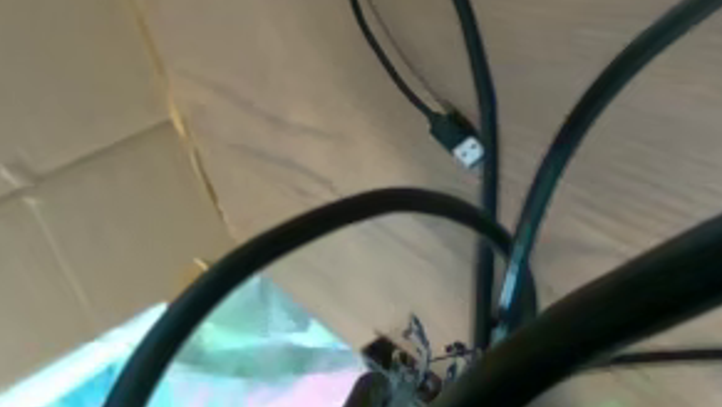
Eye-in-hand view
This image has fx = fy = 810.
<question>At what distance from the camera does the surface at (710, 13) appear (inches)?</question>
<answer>Estimated at 9.3 inches.</answer>
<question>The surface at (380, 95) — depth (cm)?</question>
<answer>About 46.0 centimeters from the camera.</answer>
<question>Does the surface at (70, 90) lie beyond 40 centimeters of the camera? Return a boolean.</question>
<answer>true</answer>
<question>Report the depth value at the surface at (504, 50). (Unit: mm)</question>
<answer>I'd say 336 millimeters.</answer>
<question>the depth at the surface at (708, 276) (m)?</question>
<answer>Roughly 0.062 meters from the viewpoint.</answer>
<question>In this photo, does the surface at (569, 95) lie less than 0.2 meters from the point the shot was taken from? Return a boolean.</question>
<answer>false</answer>
